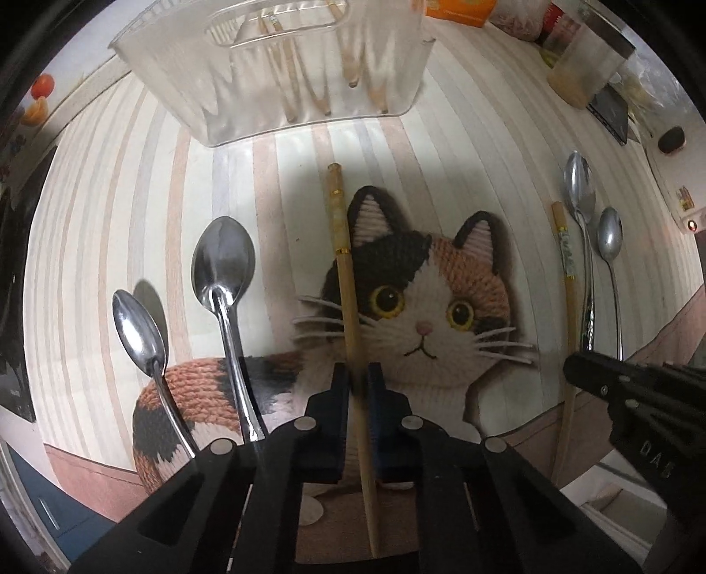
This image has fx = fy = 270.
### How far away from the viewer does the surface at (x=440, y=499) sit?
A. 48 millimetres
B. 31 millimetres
A

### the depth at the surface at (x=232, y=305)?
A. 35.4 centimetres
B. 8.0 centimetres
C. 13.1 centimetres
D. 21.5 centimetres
C

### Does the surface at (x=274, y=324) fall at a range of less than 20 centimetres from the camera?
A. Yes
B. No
A

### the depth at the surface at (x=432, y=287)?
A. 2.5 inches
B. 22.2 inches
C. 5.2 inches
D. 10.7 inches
C

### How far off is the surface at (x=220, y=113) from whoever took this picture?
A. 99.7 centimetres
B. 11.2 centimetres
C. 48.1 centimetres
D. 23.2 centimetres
B

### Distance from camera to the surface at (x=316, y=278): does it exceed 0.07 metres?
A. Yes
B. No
A

